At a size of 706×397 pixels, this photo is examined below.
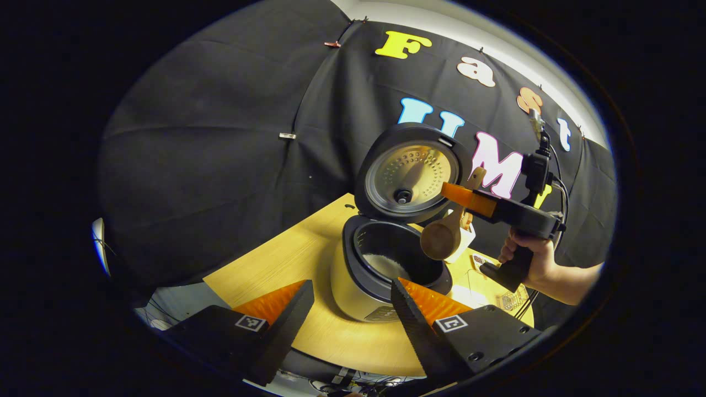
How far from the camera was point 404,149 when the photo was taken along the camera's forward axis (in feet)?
0.973

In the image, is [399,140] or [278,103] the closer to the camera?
[399,140]

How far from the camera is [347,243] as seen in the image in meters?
0.296

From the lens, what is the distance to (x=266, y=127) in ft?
2.220

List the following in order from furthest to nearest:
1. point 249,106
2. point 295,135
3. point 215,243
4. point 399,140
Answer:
point 295,135, point 215,243, point 249,106, point 399,140

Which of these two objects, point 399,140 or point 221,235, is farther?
point 221,235

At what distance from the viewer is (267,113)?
2.088ft

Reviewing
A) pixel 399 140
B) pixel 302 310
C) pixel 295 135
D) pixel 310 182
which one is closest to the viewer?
pixel 302 310

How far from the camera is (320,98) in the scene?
2.601 ft

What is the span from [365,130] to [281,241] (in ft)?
2.244

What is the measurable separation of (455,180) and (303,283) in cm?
35.7

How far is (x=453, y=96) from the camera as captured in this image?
0.632 meters

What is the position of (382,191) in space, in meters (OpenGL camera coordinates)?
(0.061, 0.025, -0.374)

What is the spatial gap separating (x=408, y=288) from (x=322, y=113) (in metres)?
0.950

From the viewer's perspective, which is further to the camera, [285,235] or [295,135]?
[295,135]

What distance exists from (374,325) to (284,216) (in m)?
0.912

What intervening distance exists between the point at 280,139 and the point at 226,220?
0.538 meters

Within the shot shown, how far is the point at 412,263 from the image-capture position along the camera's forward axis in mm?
387

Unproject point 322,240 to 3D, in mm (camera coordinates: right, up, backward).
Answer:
(-92, -126, -495)

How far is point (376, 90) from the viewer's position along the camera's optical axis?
73.9cm

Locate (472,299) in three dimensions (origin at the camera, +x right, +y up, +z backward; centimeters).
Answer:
(38.5, -35.8, -38.7)

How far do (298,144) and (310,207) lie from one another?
0.418 metres

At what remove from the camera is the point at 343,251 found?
0.283 metres
